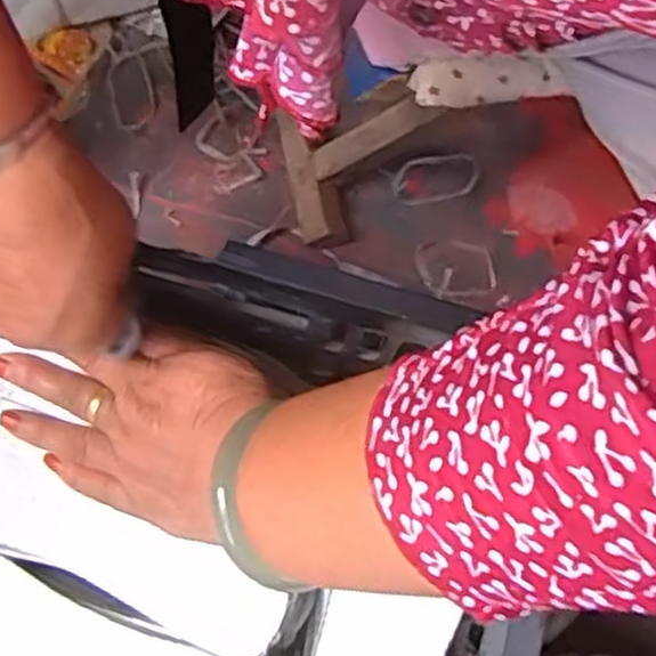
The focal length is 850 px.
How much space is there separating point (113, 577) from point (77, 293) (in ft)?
0.544

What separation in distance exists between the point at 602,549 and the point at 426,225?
499mm

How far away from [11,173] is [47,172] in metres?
0.012

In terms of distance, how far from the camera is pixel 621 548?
0.673 feet

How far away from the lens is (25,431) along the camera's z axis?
1.354 ft

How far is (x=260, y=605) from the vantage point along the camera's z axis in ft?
1.296

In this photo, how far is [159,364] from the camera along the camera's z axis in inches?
15.42

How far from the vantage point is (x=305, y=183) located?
2.160 ft

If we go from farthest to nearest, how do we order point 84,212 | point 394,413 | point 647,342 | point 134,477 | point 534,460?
point 134,477
point 84,212
point 394,413
point 534,460
point 647,342

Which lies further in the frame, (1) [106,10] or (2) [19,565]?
(1) [106,10]

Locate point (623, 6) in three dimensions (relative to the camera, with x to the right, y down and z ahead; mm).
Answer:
(68, -75, 203)

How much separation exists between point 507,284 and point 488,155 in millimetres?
111

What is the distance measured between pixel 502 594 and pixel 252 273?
19.0 cm

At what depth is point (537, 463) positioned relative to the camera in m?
0.212

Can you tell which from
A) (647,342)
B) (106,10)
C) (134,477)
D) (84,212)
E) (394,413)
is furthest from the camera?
(106,10)

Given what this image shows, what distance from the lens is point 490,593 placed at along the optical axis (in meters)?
0.250

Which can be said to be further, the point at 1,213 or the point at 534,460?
the point at 1,213

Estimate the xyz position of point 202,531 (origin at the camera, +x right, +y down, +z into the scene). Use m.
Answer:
(-0.056, 0.090, 0.375)

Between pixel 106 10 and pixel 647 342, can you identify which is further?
pixel 106 10

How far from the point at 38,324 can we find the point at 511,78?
27.4 centimetres

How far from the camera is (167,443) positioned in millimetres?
374

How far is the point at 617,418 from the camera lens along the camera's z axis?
0.623ft

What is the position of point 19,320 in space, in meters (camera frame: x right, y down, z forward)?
(-0.118, -0.003, 0.318)
